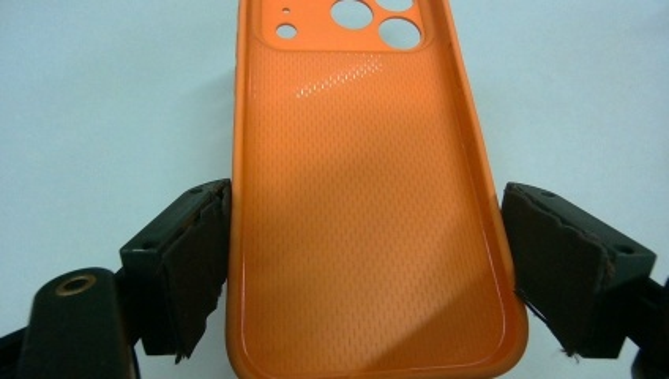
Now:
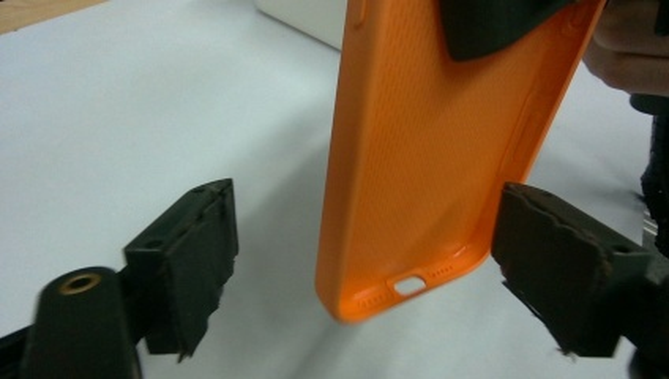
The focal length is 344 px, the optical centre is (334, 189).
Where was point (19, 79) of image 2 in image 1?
out of view
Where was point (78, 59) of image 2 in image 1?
out of view
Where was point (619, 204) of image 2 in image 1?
out of view
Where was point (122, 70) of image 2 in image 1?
out of view
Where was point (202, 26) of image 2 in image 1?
out of view
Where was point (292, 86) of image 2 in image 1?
out of view
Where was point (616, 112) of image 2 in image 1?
out of view
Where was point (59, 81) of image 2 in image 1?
out of view
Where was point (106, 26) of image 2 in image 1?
out of view
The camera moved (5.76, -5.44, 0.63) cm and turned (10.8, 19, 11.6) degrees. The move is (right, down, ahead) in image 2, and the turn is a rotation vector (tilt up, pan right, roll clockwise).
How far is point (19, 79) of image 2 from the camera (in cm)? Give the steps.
Same point in image 1: out of view, so can't triangulate
Estimated depth ≈ 25.5 cm
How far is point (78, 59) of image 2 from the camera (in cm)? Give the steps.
Same point in image 1: out of view, so can't triangulate
Estimated depth ≈ 27.7 cm
